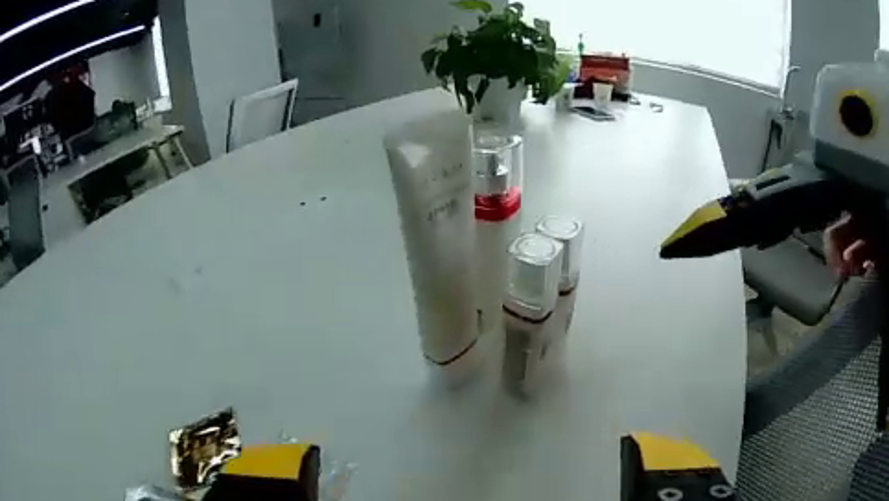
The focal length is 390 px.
In terms of the image's left and right, which way does the small bottle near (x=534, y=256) go to reach the small gold packet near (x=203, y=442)?

Left.

Take the small bottle as the reference point: in the frame, is the potted plant up or down from it?

Up.

which way does the small gold packet need to move to get to the potted plant? left or right?

Right.

Regarding the picture, is the potted plant down or up from the small gold packet?

Up.

Is the small bottle over 1.3 cm wide? (Y/N)

Y.

Is the small bottle farther from the camera than the potted plant? Answer farther if so, closer if not.

Closer.

Is the small gold packet positioned nearer to the camera than the potted plant, or farther away from it? Answer with closer or farther.

Closer.

